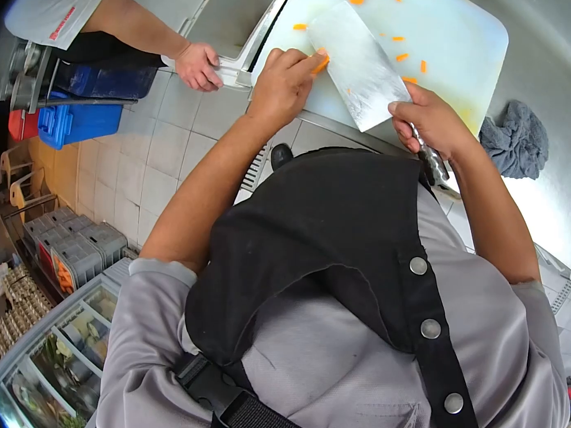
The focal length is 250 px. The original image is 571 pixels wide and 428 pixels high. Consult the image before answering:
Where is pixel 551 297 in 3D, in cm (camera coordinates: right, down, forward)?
(201.5, 66.2, 103.2)

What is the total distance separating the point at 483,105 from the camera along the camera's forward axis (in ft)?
0.984

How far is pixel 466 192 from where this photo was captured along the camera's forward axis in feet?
0.897

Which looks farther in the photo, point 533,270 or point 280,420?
point 533,270

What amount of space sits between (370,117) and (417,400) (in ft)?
1.096

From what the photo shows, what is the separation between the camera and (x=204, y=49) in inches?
20.27

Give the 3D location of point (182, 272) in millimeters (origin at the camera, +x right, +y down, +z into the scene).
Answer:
(-117, 62, 259)

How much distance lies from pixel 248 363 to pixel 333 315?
6.9 cm

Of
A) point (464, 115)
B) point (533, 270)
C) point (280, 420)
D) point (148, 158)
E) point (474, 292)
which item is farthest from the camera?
point (148, 158)

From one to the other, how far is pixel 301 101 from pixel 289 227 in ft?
0.722

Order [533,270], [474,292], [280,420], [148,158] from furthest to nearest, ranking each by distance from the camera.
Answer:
1. [148,158]
2. [533,270]
3. [474,292]
4. [280,420]

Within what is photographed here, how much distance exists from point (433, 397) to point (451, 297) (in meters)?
0.080

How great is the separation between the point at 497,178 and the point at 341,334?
27.1cm

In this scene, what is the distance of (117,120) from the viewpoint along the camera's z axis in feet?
4.156

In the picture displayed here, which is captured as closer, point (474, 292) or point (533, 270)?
point (474, 292)

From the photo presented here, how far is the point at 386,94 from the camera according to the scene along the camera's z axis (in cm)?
29.9

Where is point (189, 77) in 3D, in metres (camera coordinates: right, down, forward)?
(-0.269, -0.354, 0.563)

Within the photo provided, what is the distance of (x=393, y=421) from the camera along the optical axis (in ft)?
0.324

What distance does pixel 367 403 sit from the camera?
10.9 centimetres

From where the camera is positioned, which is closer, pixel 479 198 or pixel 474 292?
pixel 474 292

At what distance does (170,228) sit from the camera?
29.0 centimetres

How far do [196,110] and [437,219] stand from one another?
1.323 metres

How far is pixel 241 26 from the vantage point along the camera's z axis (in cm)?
76.9
